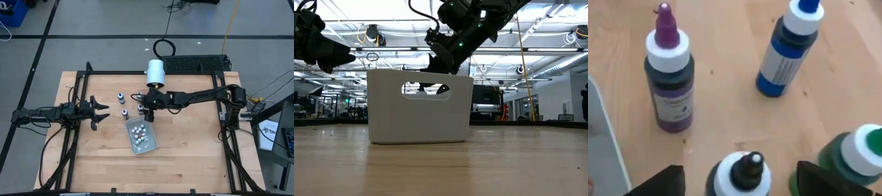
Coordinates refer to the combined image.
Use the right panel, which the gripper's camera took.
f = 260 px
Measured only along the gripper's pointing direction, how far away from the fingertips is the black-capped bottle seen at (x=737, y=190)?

0.6 cm.

